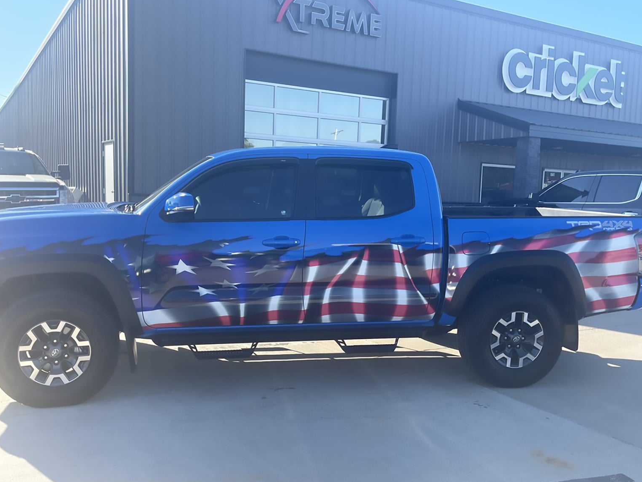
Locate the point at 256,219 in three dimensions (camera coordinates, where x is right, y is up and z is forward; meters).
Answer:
(-0.49, 0.16, 4.68)

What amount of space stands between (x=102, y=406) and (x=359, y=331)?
2033 millimetres

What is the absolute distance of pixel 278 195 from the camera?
4831 millimetres

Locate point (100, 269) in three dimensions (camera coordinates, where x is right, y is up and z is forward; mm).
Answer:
(-1576, -207, 4383)

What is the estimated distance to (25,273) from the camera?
430cm

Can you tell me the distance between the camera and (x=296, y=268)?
15.4 feet

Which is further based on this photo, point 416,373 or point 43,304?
point 416,373

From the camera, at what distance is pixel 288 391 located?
16.3 ft

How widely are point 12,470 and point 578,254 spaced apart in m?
4.47

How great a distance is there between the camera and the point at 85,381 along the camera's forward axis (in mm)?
4436

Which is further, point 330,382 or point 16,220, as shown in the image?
point 330,382

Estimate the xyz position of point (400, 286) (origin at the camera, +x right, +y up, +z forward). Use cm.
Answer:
(63, -36, 490)

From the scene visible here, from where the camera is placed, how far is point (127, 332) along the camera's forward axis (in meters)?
4.56

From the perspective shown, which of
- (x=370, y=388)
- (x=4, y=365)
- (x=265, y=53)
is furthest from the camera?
(x=265, y=53)

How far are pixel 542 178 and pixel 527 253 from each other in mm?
15003

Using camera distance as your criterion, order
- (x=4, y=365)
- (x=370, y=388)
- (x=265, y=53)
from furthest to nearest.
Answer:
(x=265, y=53), (x=370, y=388), (x=4, y=365)

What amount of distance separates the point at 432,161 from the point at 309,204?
11.5m

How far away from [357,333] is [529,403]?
147 centimetres

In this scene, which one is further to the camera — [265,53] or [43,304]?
[265,53]

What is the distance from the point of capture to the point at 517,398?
503 cm

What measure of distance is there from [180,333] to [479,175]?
13.7 metres

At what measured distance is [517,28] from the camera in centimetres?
1698

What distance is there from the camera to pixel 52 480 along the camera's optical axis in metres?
3.41
